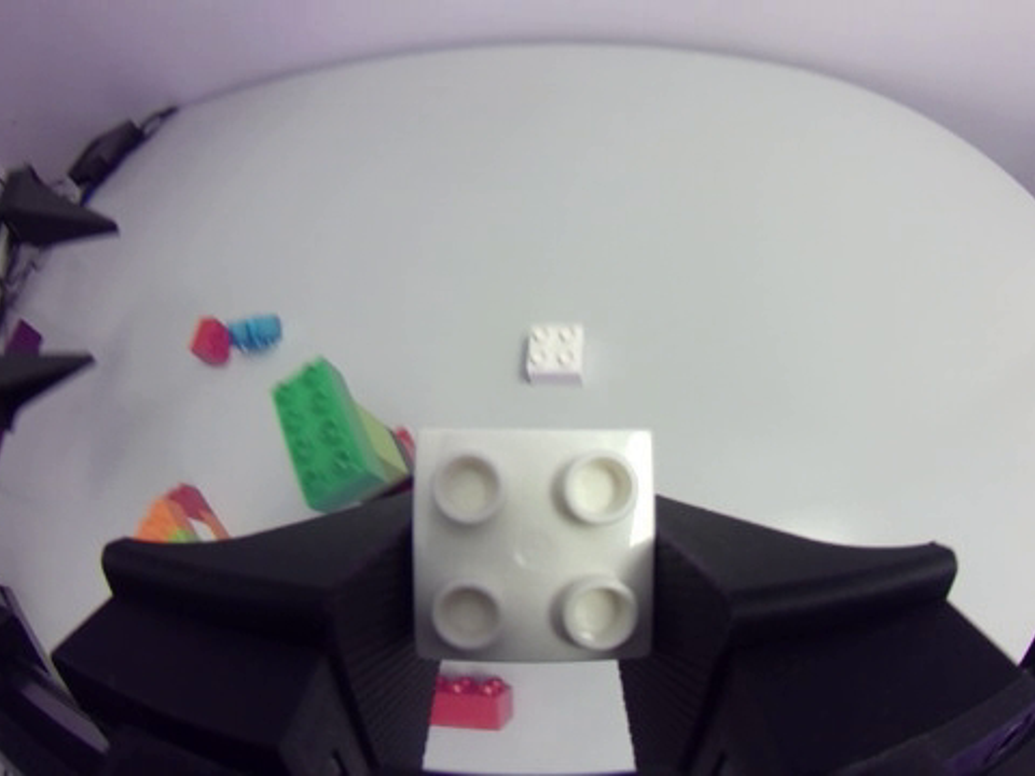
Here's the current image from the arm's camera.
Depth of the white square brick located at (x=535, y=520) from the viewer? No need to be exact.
roughly 7 cm
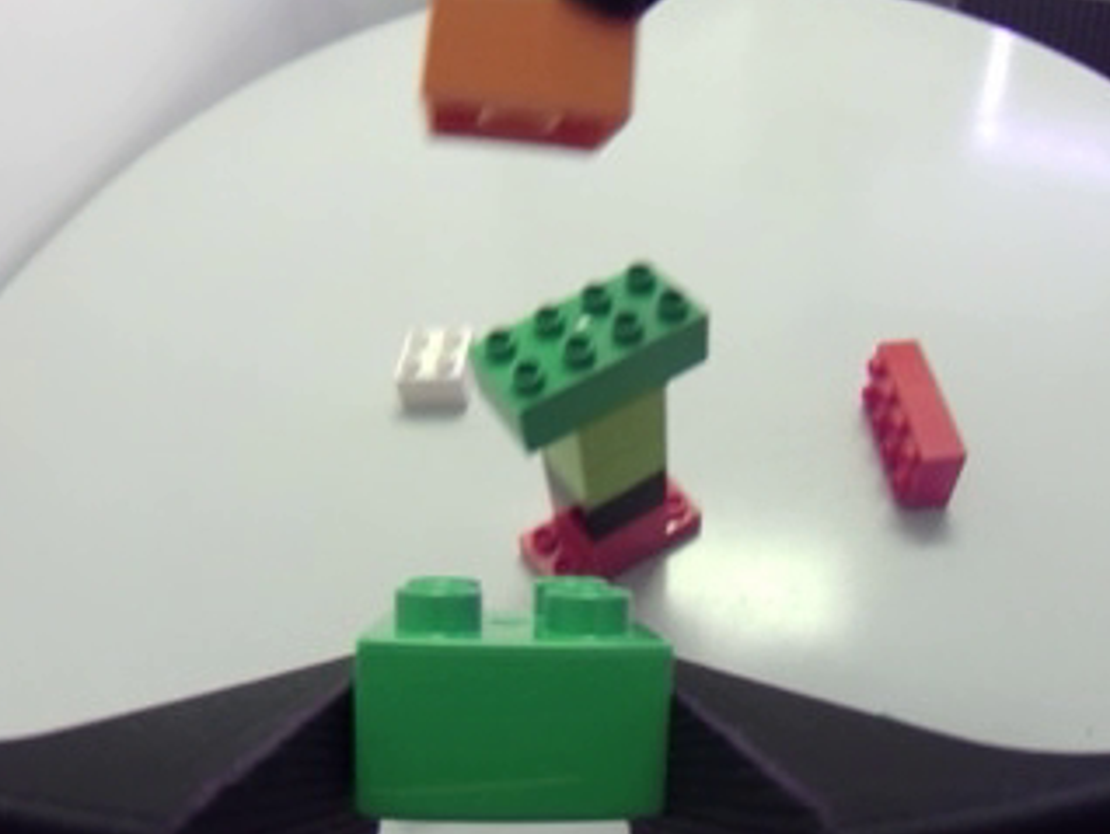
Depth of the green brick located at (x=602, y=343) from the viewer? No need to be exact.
roughly 22 cm
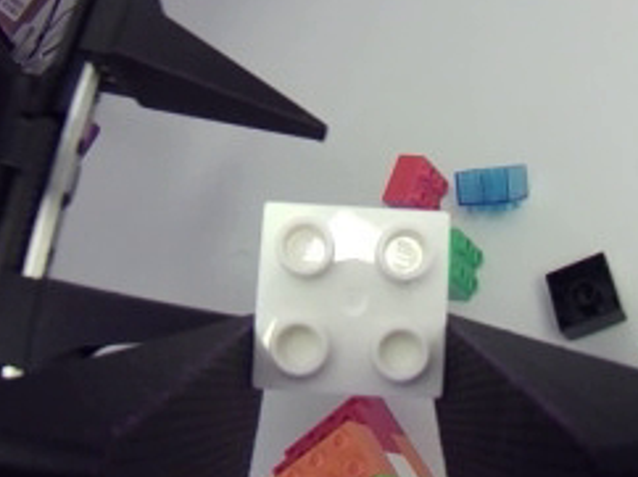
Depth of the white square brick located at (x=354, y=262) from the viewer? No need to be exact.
roughly 10 cm
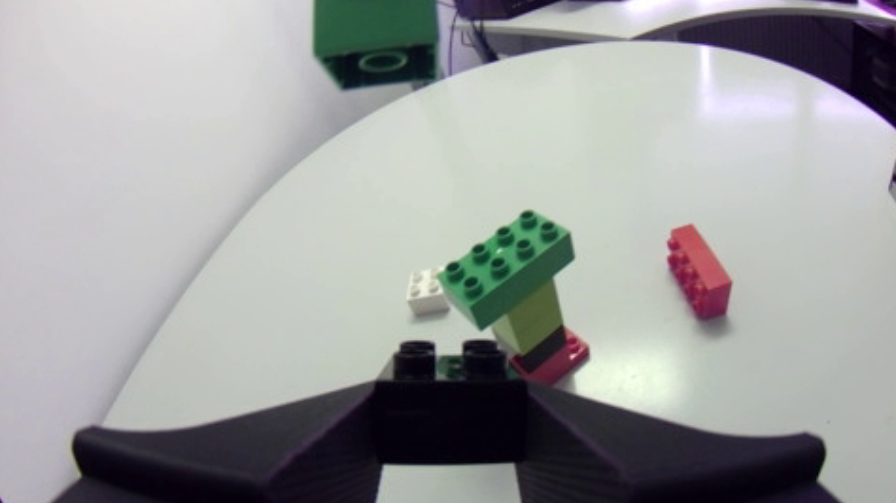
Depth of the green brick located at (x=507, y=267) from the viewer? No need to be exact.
roughly 20 cm
